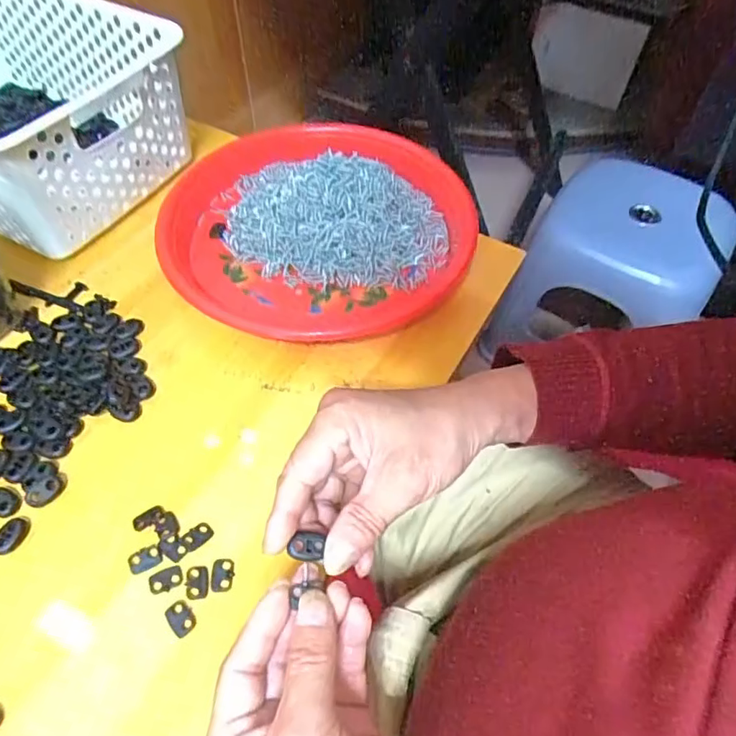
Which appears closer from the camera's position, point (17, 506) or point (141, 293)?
point (17, 506)

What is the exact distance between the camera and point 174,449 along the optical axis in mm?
363

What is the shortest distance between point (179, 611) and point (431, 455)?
0.166 metres

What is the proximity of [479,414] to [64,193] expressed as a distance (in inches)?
13.78

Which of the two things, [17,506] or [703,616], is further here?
[17,506]

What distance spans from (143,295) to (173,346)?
0.057 m

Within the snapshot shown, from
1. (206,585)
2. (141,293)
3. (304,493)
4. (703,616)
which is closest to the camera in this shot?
(703,616)

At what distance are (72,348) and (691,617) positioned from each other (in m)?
0.405

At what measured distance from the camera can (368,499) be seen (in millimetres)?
281

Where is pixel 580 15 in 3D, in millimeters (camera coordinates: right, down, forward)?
(452, -748, 1178)

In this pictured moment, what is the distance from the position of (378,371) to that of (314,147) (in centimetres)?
24.6

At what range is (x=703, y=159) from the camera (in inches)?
59.79

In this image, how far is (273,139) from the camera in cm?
51.5

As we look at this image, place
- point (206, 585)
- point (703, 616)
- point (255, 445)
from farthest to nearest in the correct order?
point (255, 445)
point (206, 585)
point (703, 616)

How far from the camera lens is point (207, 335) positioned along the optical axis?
41.4cm

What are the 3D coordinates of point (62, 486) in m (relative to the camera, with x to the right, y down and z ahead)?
(-0.191, 0.074, 0.342)

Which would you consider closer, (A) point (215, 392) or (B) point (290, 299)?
(A) point (215, 392)

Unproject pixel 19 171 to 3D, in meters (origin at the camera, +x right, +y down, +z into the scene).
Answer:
(-0.239, -0.135, 0.381)

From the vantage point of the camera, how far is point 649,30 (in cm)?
128.9

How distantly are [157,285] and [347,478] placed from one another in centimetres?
23.0

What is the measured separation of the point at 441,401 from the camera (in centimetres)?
29.5

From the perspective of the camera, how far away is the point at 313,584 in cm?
27.2

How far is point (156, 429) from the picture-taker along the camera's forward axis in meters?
0.368
